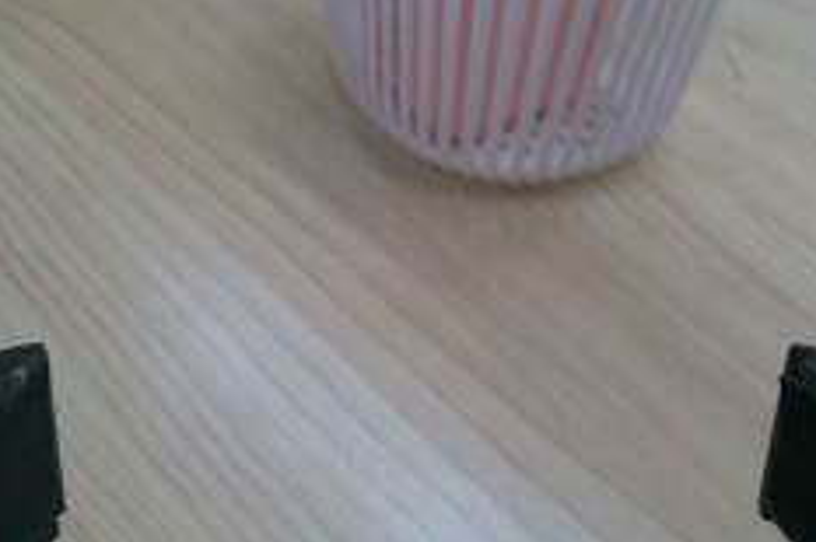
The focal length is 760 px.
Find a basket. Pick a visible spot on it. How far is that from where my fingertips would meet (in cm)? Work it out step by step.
Where the fingertips would meet: pixel (401, 386), depth ≈ 11.2 cm
Basket: pixel (537, 29), depth ≈ 17.7 cm
Forward = object depth - fingertip depth = 17.7 - 11.2 = 6.5 cm
Right of the fingertips ≈ 3.7 cm
Down from the fingertips ≈ -7.9 cm
Straight-line distance = √(forward² + right² + down²) = √(6.5² + 3.7² + (-7.9)²) = 10.9 cm
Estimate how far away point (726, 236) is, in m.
0.219
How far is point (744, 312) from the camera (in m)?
0.204
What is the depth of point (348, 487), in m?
0.182
